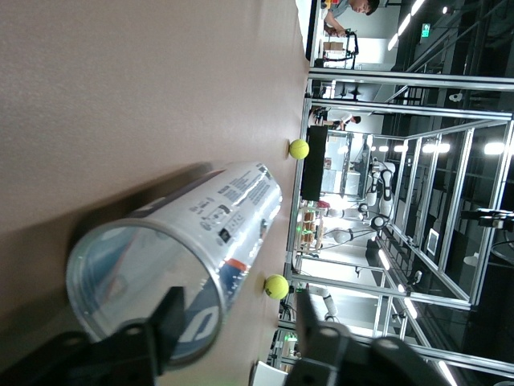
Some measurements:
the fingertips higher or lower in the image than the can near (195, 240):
Lower.
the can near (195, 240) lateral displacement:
18mm left.
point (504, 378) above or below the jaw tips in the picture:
Below.
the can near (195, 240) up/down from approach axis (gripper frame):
44mm up.
